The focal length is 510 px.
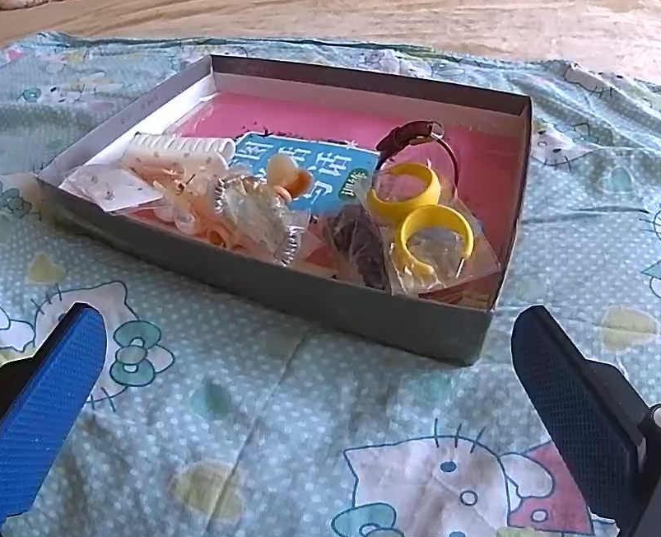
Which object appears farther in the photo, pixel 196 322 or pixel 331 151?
pixel 331 151

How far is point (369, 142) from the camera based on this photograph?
0.379 metres

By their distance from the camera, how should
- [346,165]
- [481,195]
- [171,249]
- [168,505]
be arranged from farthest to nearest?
[346,165], [481,195], [171,249], [168,505]

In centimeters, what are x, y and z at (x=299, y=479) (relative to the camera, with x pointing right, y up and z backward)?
(-1.3, -9.4, -21.0)

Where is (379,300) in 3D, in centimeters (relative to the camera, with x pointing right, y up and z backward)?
(2.2, -1.5, -23.1)

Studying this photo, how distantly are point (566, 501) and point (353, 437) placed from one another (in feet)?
0.333

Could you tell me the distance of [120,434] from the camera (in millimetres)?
222

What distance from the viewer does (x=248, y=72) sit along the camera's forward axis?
0.441m

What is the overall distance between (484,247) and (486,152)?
15.8cm

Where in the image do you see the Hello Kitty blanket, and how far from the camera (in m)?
(461, 469), 0.207 m

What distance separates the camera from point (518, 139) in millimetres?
372

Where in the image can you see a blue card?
(305, 162)

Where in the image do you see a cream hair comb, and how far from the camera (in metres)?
(181, 148), 0.320 metres

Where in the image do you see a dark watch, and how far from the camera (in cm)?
(416, 135), 26.1 cm

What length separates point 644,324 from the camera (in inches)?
9.28

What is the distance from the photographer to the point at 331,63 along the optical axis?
1.635ft

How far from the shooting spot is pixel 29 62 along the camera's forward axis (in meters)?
0.571

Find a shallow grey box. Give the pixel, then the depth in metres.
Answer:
[305, 280], 0.241 metres

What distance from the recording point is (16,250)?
1.019 feet

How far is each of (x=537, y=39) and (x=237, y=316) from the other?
527mm

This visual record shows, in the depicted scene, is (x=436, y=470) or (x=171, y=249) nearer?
(x=436, y=470)
